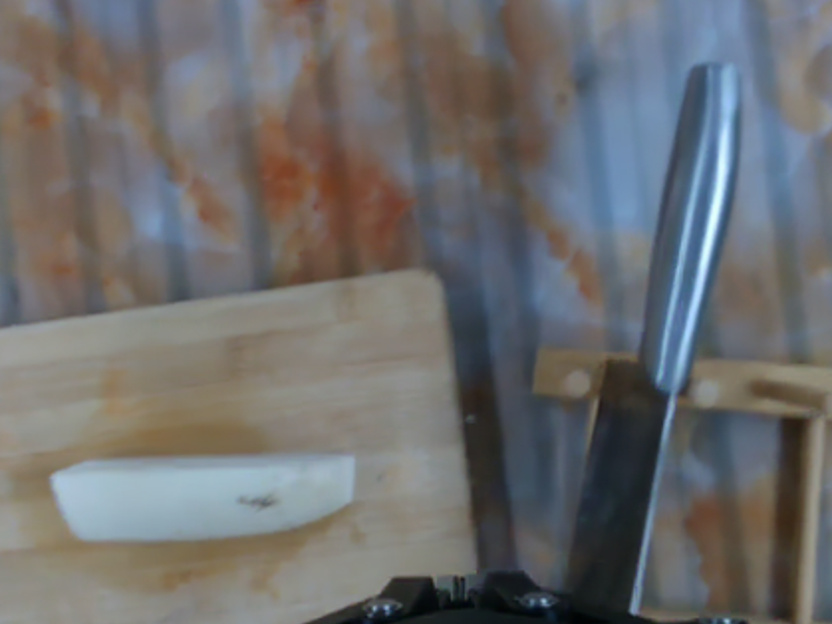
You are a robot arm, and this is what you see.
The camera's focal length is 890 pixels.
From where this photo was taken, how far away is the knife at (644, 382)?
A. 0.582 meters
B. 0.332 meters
B.
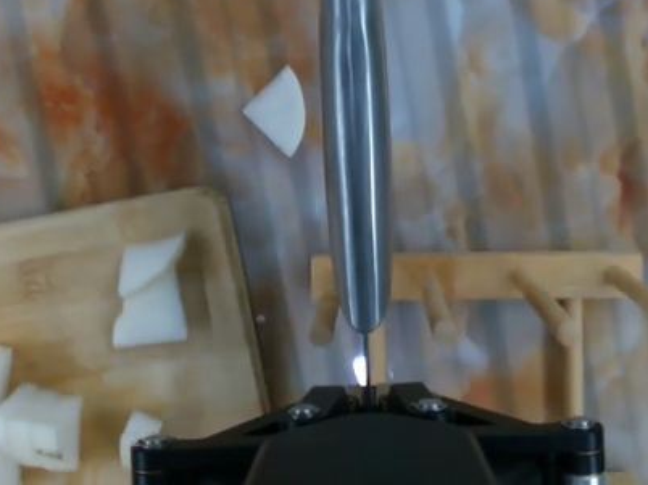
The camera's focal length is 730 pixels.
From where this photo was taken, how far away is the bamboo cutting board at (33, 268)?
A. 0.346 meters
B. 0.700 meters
A.
